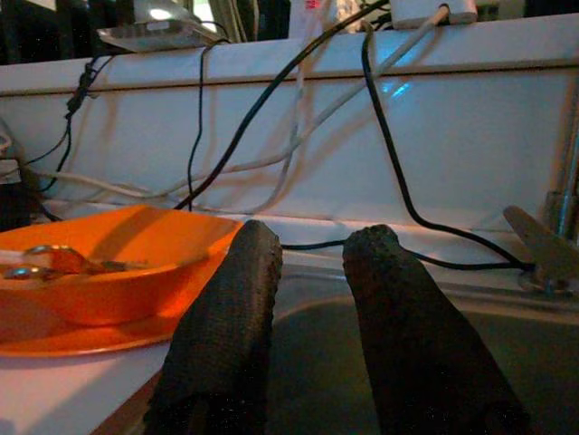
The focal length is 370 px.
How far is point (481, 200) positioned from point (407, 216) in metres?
0.073

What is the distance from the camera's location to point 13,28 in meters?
0.541

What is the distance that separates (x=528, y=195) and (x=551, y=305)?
0.107m

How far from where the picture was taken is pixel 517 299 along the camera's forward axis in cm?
30.1

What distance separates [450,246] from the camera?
14.28 inches

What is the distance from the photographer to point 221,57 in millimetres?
395

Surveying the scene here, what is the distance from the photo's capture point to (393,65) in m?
0.340

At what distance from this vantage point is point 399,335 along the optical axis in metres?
0.067

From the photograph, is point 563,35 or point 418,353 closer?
point 418,353

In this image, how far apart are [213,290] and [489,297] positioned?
306 mm

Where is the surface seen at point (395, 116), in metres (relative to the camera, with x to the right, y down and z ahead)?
(0.109, -0.098, 0.366)

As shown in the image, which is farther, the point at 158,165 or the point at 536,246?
the point at 158,165

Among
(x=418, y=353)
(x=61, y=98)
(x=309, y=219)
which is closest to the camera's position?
(x=418, y=353)

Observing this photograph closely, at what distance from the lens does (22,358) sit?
228 mm

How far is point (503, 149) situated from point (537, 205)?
0.206 feet

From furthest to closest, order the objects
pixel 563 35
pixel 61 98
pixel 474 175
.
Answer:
pixel 61 98, pixel 474 175, pixel 563 35

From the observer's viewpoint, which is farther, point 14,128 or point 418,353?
point 14,128

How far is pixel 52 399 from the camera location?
0.637ft

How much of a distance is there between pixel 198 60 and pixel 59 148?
0.270m

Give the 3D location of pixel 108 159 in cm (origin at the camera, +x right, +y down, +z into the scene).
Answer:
(-24.9, -7.4, 49.7)

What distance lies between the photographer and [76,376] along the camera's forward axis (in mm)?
211

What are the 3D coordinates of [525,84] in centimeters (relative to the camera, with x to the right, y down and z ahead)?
(21.4, -11.6, 32.4)

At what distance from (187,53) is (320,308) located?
1.027 ft
